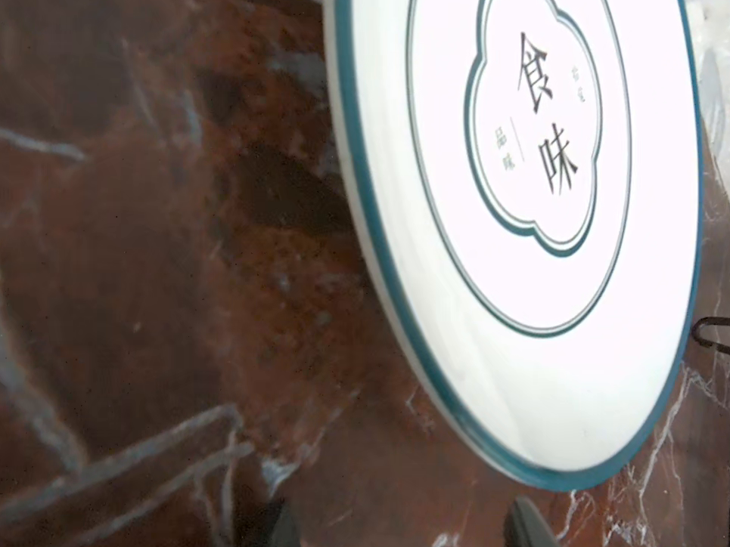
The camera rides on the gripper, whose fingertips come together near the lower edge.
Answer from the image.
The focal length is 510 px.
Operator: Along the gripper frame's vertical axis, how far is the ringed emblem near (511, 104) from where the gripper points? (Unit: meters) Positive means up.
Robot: 0.053
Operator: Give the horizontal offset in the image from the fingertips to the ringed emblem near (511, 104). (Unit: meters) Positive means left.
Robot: -0.031
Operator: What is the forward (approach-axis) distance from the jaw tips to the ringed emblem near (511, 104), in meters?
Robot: 0.093
